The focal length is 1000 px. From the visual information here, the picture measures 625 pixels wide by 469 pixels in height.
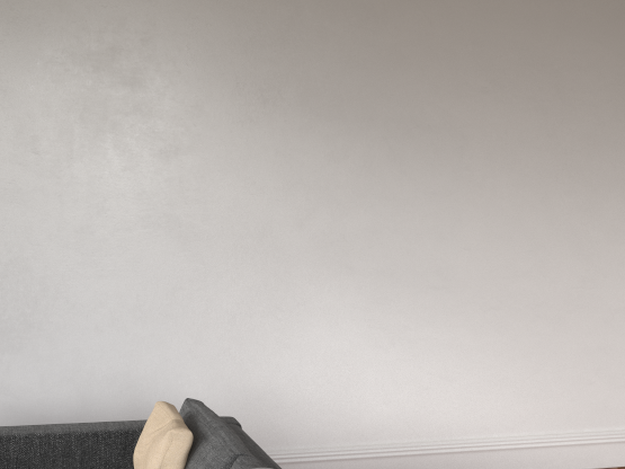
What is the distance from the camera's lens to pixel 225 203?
5742mm

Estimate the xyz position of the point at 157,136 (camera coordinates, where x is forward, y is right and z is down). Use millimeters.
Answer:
(5628, -862, -541)

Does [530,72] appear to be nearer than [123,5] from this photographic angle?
No

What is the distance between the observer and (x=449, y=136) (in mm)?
6120

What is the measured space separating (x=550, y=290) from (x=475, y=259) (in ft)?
1.86

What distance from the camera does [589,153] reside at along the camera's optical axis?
6396 millimetres

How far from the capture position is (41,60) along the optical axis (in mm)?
5446

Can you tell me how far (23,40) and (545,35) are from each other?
3.14 metres

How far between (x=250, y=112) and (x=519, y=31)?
1.81 metres

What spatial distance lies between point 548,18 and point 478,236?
146 centimetres

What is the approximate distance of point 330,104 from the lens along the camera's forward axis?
5903 millimetres

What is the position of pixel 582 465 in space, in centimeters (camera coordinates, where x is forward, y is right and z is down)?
(642, 177, 151)

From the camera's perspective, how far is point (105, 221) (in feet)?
18.2

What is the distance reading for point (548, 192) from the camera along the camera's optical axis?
20.7 feet

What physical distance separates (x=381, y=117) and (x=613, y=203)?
1698 millimetres

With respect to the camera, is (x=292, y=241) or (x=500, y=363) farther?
(x=500, y=363)

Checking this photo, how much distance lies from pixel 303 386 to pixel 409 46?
213 cm

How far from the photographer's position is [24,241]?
17.9ft

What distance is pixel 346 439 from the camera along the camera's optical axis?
235 inches

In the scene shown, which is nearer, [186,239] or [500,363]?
[186,239]

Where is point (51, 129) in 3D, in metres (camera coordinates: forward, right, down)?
(5.47, -1.40, -0.56)
